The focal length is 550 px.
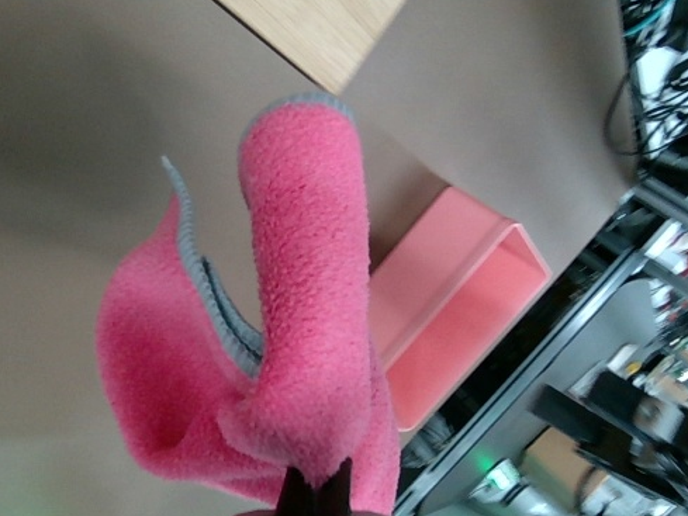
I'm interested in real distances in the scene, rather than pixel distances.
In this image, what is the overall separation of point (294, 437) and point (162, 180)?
1.068 ft

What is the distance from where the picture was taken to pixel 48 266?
1.295ft

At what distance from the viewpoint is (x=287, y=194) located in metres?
0.147

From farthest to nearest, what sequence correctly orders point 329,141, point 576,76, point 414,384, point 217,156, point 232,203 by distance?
point 414,384
point 576,76
point 232,203
point 217,156
point 329,141

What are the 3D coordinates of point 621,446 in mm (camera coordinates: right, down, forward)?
(181, 123, 345)

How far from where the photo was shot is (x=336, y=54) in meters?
0.431

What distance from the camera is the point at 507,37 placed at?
0.575m

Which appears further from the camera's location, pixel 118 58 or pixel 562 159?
pixel 562 159

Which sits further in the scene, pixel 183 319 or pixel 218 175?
pixel 218 175

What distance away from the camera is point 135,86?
358 mm

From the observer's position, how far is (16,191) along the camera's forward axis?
35.0 centimetres

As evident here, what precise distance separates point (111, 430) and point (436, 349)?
455 mm

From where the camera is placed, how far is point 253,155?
154mm

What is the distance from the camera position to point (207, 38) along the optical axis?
0.370 meters

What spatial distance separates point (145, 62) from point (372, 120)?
227 millimetres

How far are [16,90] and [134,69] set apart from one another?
69mm

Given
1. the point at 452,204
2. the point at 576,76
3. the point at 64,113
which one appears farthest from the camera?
the point at 576,76

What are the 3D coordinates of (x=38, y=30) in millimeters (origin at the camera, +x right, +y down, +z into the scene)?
(-167, -125, 306)

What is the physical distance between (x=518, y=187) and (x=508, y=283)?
0.470 ft

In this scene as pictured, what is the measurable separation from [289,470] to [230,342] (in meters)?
0.040

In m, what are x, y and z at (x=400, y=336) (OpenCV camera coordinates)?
(0.066, 0.092, 0.633)

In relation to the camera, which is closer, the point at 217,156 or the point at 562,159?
the point at 217,156

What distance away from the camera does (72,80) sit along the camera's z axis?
33.2cm
